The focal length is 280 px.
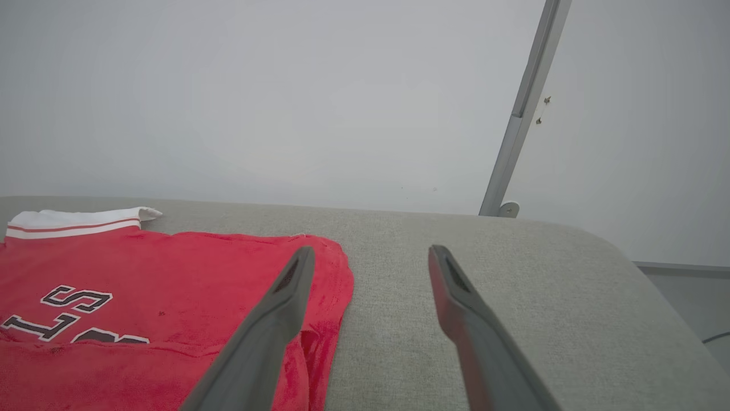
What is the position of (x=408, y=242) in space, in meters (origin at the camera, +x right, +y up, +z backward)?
(0.053, -0.047, -0.346)

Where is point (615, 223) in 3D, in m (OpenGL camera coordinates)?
(0.594, -0.044, -0.651)

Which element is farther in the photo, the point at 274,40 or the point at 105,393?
the point at 274,40

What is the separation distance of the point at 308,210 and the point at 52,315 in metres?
0.273

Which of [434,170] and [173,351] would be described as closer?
[173,351]

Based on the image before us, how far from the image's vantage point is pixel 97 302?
252 millimetres

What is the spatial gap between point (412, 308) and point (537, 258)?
17.9 centimetres

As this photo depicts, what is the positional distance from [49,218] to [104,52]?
0.877 ft

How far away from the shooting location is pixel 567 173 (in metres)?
0.584

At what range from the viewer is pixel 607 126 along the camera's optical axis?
0.528 meters

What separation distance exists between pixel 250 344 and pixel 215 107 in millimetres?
516

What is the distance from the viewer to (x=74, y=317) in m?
0.237

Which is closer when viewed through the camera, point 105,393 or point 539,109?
point 105,393

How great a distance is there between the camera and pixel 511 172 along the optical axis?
579 mm

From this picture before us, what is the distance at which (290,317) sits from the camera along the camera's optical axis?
0.268 ft

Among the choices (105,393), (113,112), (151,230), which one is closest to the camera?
(105,393)

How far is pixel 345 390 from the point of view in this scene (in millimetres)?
207

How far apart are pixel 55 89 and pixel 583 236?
0.864 meters

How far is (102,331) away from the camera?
230 millimetres

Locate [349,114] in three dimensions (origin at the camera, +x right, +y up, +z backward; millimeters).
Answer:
(-26, 156, -486)

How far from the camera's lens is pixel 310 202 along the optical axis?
0.587 metres

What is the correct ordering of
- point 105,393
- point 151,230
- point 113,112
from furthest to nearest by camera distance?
point 113,112
point 151,230
point 105,393

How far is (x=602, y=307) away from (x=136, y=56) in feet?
2.298
